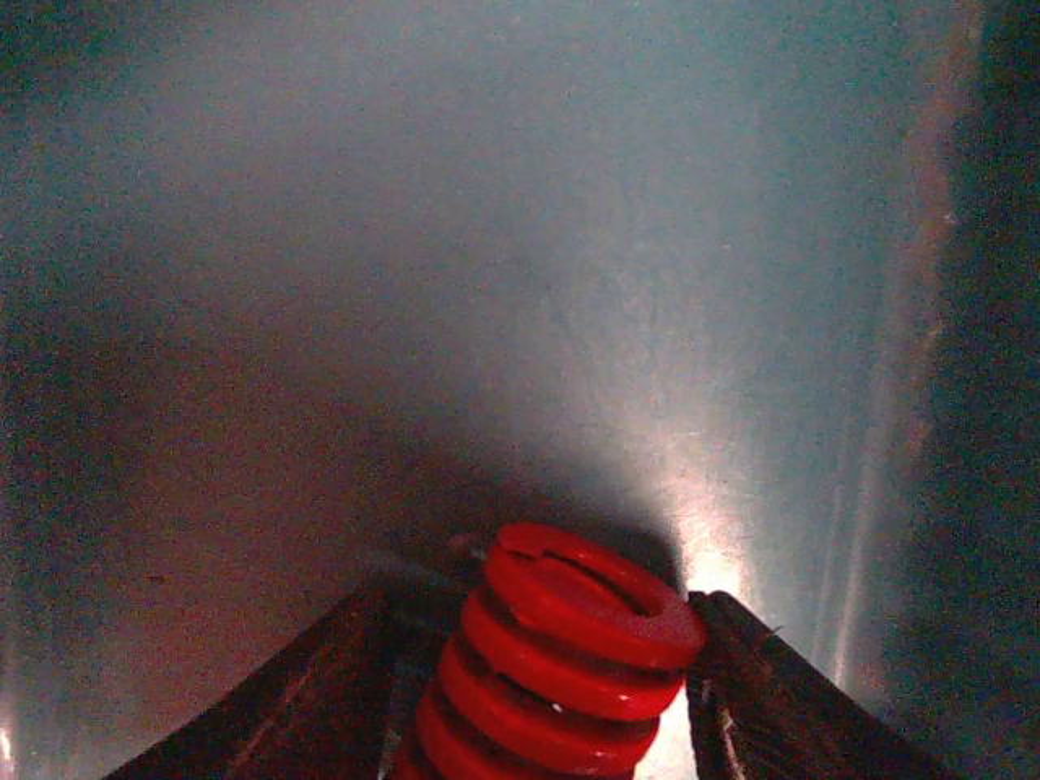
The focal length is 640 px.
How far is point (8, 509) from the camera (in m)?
0.084
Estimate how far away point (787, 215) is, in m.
0.092
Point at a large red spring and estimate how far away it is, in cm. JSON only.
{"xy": [554, 683], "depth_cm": 7.1}
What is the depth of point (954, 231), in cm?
9.2
